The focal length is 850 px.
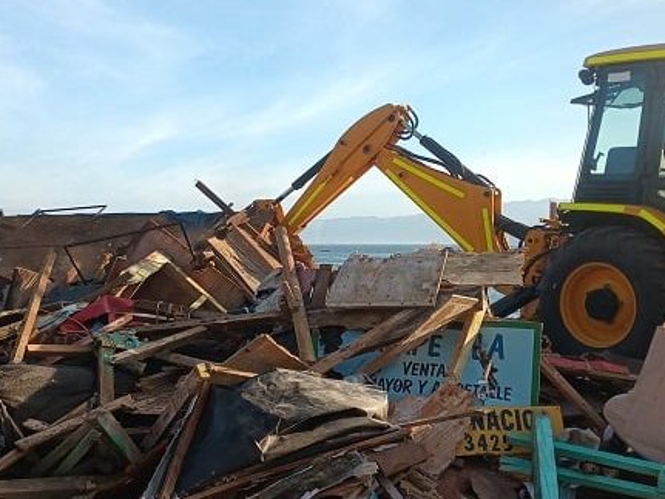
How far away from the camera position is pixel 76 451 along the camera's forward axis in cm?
557

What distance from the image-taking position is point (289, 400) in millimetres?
5042

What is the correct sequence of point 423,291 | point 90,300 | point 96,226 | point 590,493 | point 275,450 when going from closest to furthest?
point 275,450 → point 590,493 → point 423,291 → point 90,300 → point 96,226

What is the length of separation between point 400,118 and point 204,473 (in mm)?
6300

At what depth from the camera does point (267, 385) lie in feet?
17.3

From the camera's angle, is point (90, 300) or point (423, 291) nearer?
point (423, 291)

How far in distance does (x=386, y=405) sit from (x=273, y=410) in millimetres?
756

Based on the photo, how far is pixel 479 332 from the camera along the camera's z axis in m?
6.92

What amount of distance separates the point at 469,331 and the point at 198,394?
2.43 meters

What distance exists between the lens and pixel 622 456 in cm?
572

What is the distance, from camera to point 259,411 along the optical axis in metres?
4.99

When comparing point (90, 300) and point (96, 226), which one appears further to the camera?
point (96, 226)

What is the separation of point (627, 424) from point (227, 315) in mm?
3419

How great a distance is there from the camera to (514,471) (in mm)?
5741

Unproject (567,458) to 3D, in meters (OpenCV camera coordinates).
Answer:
(1.58, 1.41, 5.76)

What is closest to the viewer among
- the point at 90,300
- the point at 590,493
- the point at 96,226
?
the point at 590,493

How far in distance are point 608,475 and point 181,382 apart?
2.93 meters

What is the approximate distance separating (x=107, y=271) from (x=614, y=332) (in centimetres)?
554

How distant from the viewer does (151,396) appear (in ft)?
20.3

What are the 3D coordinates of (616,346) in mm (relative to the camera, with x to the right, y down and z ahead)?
(2647, 914, 8040)

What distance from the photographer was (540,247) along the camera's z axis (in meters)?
9.39

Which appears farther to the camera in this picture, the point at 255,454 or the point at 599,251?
the point at 599,251

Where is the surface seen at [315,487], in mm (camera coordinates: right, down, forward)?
(-102, 1406, 4988)
